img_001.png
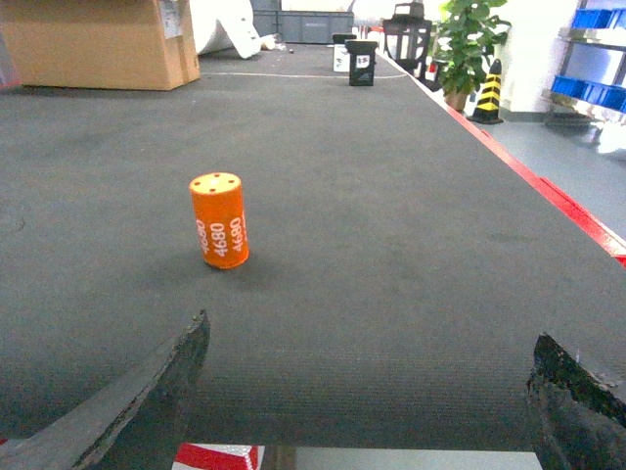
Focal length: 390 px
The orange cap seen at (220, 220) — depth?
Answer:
0.343 metres
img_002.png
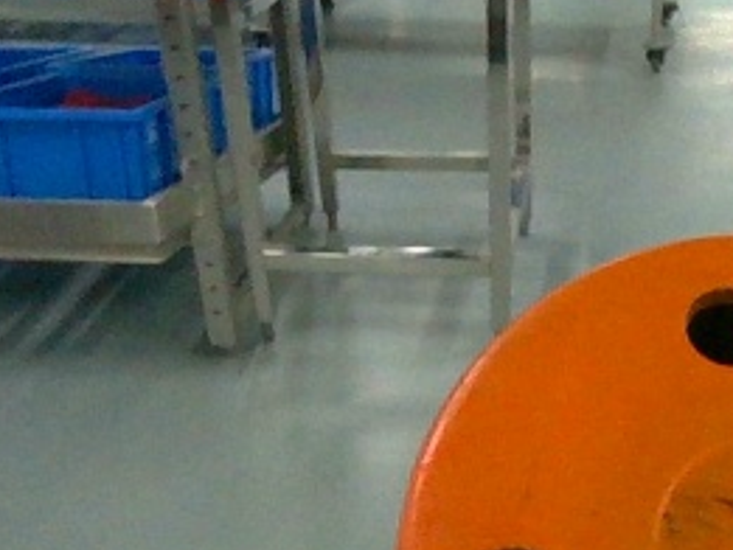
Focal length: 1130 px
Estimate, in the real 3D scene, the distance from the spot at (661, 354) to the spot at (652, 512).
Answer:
0.009 metres
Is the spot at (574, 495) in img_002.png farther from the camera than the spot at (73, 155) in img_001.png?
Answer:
No
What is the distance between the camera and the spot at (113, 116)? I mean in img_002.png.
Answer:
1.968 metres
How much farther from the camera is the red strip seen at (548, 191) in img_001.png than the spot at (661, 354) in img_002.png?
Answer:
0.499 metres
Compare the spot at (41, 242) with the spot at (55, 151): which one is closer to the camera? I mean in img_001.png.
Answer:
The spot at (41, 242)
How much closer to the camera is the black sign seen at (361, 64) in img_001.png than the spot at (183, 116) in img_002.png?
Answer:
0.818 metres
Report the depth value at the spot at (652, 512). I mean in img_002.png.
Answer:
0.063 metres
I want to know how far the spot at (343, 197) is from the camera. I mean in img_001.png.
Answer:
0.519 metres
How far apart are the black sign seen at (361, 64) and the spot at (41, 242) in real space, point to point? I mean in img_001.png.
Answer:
1.074 metres
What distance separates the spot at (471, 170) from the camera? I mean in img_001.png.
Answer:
0.625 metres
